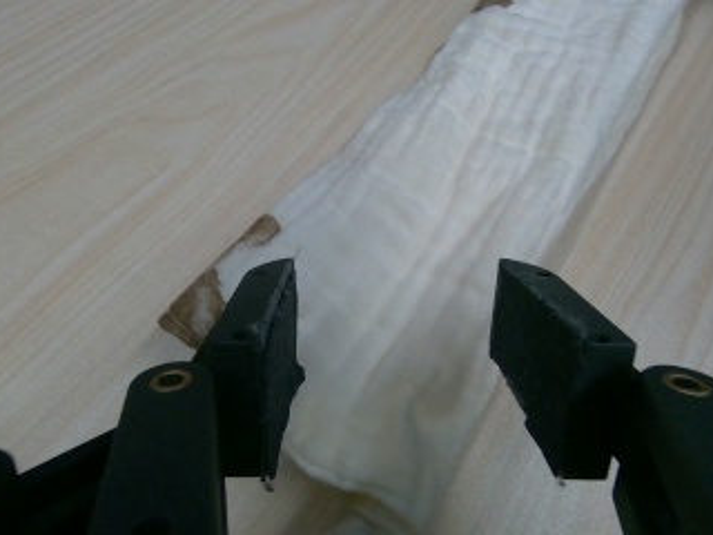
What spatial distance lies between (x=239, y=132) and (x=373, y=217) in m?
0.058

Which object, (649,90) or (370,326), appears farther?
(649,90)

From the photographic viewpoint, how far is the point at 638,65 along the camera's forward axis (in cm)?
19.7

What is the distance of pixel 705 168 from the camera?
17.4 centimetres

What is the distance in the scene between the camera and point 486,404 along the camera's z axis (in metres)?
0.130

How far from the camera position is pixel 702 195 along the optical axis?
168 mm

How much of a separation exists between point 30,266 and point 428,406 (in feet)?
0.400

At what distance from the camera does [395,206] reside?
155 millimetres

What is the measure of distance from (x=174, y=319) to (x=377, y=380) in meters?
0.058

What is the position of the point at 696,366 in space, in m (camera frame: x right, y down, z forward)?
(0.098, 0.029, 0.139)

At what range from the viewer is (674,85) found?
193 mm

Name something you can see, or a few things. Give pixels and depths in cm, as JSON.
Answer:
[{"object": "folded white cloth", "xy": [462, 210], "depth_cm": 15.7}]

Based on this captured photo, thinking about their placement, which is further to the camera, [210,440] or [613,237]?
[613,237]

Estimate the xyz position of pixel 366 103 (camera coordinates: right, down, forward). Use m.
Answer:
(0.004, -0.060, 0.178)

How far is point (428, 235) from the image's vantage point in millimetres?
151

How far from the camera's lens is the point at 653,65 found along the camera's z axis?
19.7 cm

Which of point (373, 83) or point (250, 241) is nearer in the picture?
point (250, 241)
